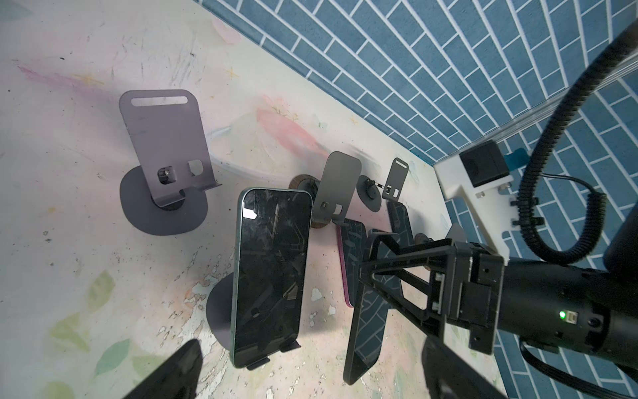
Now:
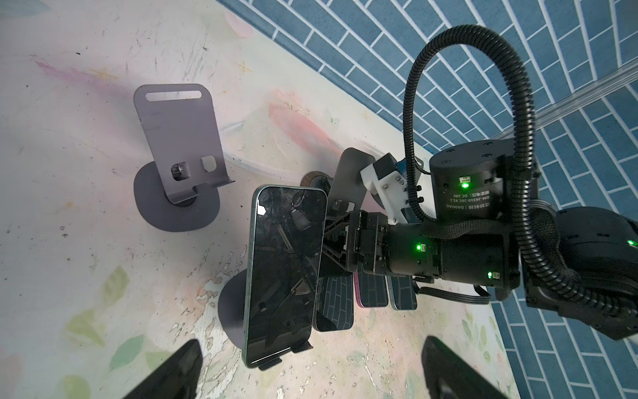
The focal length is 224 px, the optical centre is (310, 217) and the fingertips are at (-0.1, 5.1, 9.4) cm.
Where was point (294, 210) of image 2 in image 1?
[280, 212]
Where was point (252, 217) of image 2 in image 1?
[238, 219]
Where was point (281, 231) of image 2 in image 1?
[267, 232]
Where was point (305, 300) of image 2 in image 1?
[296, 304]
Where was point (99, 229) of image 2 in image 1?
[84, 234]
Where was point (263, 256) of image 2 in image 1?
[249, 257]
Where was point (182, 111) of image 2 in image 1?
[169, 116]
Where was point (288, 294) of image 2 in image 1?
[280, 299]
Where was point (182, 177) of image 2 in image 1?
[168, 181]
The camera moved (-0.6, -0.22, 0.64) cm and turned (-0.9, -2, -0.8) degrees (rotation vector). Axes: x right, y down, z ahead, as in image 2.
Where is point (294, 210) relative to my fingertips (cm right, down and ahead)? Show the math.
Same point in image 1: (280, 212)
Lens distortion: small
Without the rotation = (280, 212) rotated by (0.9, 2, 0.8) degrees = (288, 208)
Disparity in x = 288 − 294 = -6 px, too small to triangulate
Depth by eye ≈ 18.5 cm
Right of the camera = (x − centre x) × depth / focal length = (294 − 310) × 18.5 / 224 = -1.3 cm
Down from the camera = (y − centre y) × depth / focal length = (210 − 217) × 18.5 / 224 = -0.6 cm
Offset = (right, down, depth) − fingertips = (-1.3, -0.6, 18.5) − (-0.1, 5.1, 9.4) = (-1.2, -5.7, 9.1) cm
Is that point where the fingertips would close? no
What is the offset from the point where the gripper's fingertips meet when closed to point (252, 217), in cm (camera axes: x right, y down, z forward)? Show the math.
Same point in image 1: (238, 219)
Lens distortion: small
Without the rotation = (238, 219) rotated by (0.9, 2, 0.8) degrees = (247, 215)
Disparity in x = 247 − 252 = -5 px, too small to triangulate
Depth by eye ≈ 16.7 cm
Right of the camera = (x − centre x) × depth / focal length = (252 − 310) × 16.7 / 224 = -4.3 cm
Down from the camera = (y − centre y) × depth / focal length = (217 − 217) × 16.7 / 224 = 0.0 cm
Offset = (right, down, depth) − fingertips = (-4.3, 0.0, 16.7) − (-0.1, 5.1, 9.4) = (-4.2, -5.1, 7.3) cm
Is that point where the fingertips would close? no
